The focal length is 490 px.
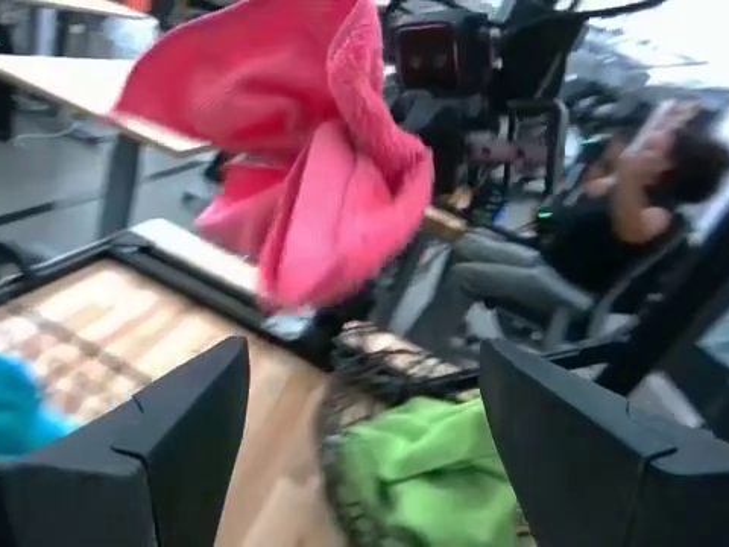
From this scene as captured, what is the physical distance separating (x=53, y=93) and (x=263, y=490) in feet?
4.776

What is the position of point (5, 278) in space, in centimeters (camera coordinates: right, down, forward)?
(-48.0, 0.7, 61.5)

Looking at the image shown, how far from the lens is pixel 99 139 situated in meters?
3.573

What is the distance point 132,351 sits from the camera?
616 mm

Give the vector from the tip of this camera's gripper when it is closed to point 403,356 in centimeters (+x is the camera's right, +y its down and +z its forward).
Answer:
(4.9, 9.2, 56.0)

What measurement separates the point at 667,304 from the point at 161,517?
662 millimetres

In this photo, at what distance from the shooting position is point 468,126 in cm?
31.4

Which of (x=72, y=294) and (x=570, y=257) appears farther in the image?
(x=570, y=257)

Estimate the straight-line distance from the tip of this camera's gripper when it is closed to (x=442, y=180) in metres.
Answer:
0.225

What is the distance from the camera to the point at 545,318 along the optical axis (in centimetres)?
209.1

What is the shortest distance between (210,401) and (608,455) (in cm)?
5.8

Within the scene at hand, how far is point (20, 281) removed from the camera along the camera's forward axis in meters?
0.622

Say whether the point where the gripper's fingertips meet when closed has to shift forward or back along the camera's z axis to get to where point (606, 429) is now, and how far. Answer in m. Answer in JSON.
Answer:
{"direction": "back", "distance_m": 0.041}

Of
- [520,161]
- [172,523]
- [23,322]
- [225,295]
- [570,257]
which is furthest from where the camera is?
[570,257]

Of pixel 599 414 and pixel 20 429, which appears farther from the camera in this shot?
pixel 20 429

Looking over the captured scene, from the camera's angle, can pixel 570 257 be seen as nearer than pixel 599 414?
No

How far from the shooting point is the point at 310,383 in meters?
0.703

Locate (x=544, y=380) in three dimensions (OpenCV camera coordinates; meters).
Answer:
(0.030, 0.018, 0.085)

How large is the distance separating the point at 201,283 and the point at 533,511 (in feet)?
2.510

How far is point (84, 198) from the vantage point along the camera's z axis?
2.726 meters

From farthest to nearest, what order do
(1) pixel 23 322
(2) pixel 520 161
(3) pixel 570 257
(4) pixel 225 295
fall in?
(3) pixel 570 257, (4) pixel 225 295, (1) pixel 23 322, (2) pixel 520 161

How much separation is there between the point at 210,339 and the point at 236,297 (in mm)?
114

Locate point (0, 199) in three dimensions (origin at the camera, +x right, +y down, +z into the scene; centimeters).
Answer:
(-188.1, -38.3, 238.2)

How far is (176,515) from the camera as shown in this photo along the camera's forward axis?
0.064 m

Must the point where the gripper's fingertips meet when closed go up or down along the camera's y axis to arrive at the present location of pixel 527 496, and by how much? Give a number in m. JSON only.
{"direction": "down", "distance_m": 0.019}

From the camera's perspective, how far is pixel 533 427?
0.282ft

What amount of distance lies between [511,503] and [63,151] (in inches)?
141.58
